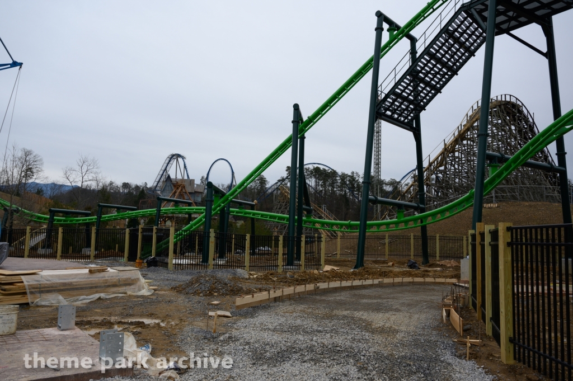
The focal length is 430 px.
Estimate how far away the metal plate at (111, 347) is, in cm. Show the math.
Endpoints: (115, 329), (115, 361)
Physical span ≈ 36.1 cm
Span in the image = 361 - 329 = 32 px
Depth = focal length × physical span / span in the image = 430 × 36.1 / 32 = 485.1 cm
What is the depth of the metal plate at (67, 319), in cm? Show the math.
Endpoints: (66, 304), (66, 329)
Physical span ≈ 36.8 cm
Span in the image = 329 - 304 = 25 px
Depth = focal length × physical span / span in the image = 430 × 36.8 / 25 = 633.0 cm
